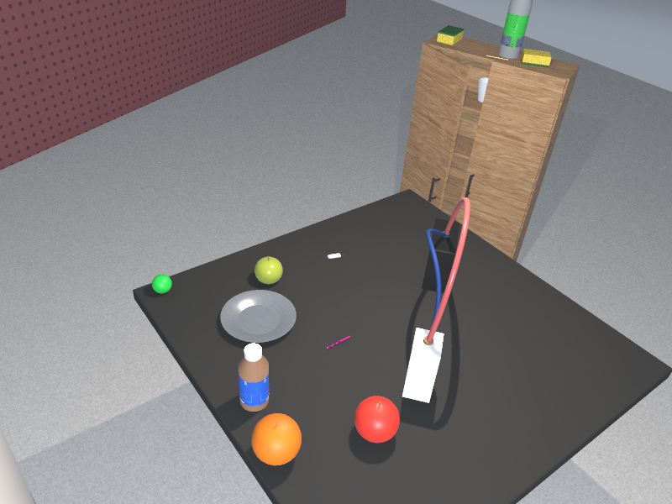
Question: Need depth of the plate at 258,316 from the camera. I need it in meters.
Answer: Its depth is about 1.24 metres.

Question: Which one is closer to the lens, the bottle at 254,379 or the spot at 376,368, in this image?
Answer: That's the bottle at 254,379.

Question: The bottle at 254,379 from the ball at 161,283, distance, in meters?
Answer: Looks like 0.37 metres.

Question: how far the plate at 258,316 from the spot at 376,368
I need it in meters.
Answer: Around 0.27 metres, point to point.

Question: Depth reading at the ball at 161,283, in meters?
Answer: 1.25 metres.

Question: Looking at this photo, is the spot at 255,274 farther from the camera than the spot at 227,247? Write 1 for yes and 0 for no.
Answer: 0

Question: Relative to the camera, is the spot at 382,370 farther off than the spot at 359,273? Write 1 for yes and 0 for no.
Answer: 0

